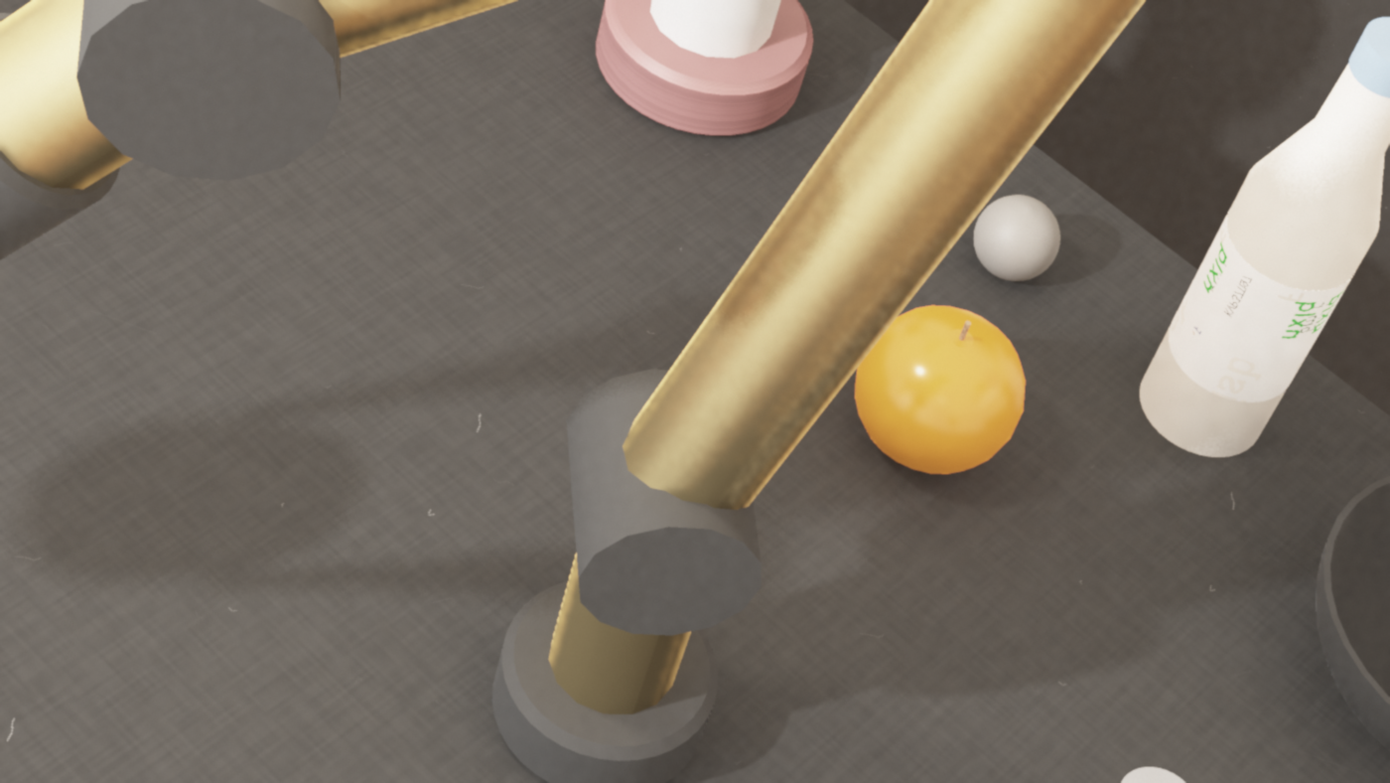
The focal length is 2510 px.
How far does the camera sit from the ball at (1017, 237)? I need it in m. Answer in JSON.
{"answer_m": 1.181}
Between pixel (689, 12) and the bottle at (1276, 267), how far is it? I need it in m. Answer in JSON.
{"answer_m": 0.311}
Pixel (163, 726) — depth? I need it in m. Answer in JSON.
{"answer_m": 0.959}
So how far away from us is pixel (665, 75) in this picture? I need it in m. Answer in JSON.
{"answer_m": 1.208}
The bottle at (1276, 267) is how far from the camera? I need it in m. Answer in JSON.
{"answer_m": 1.072}
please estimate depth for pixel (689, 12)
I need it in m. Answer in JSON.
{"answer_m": 1.204}
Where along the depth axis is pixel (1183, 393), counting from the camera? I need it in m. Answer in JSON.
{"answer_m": 1.144}
